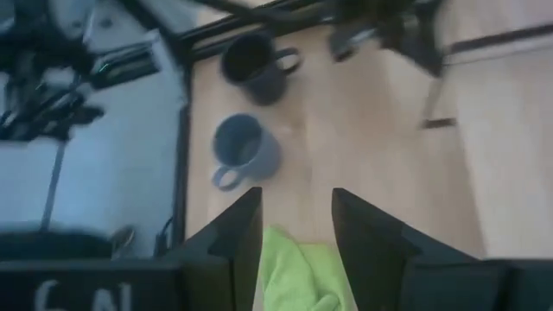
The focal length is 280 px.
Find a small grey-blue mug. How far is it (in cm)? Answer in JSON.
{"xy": [246, 147], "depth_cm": 49.0}
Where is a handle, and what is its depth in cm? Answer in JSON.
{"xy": [290, 51], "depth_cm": 47.9}
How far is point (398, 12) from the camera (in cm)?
30.0
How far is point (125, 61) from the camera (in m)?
0.667
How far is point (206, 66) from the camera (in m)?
0.598
